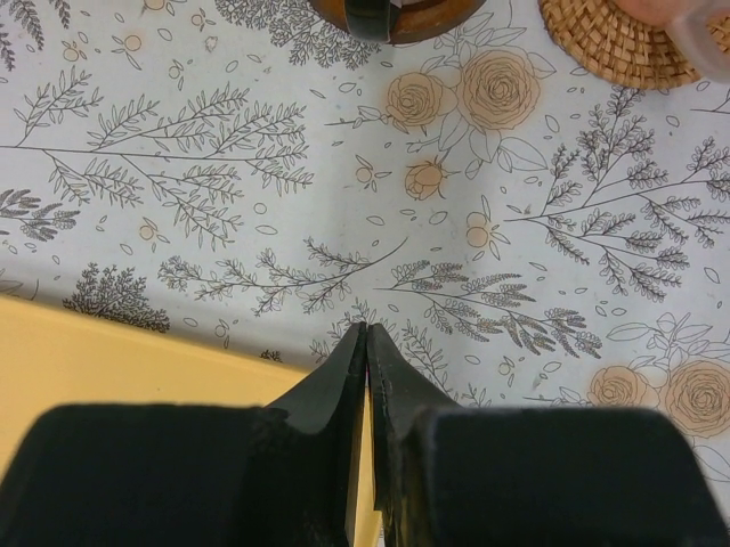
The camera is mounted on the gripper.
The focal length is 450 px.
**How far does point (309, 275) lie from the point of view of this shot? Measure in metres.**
0.227 m

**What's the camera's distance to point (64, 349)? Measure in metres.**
0.236 m

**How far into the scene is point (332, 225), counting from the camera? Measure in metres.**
0.225 m

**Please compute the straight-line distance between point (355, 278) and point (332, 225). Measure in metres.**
0.029 m

